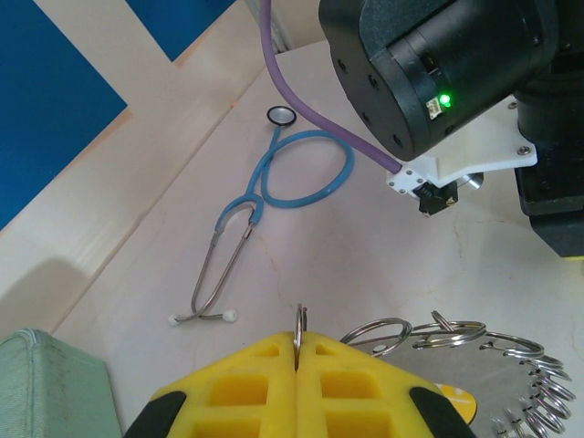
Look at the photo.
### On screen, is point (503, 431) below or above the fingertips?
Below

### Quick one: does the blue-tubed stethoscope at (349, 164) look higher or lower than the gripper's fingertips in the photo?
Higher

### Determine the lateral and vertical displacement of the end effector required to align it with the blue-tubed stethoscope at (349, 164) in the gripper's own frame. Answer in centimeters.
Right by 6.0 centimeters; down by 5.0 centimeters

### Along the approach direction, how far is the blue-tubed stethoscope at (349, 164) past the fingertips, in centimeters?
32.7 centimeters

